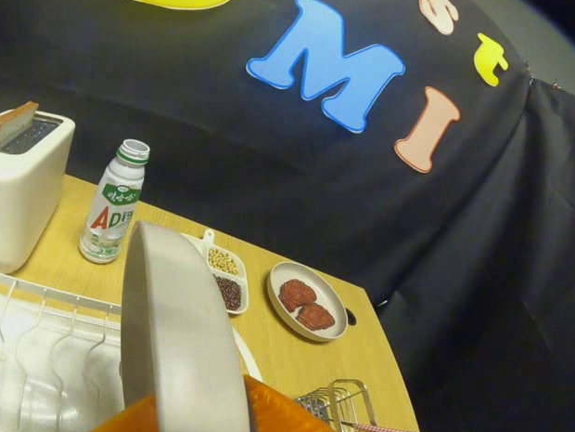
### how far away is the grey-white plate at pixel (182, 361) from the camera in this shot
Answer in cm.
7.0 cm.

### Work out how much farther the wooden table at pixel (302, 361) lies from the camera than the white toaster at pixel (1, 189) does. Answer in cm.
24.1 cm.

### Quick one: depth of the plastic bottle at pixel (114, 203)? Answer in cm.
31.8 cm.

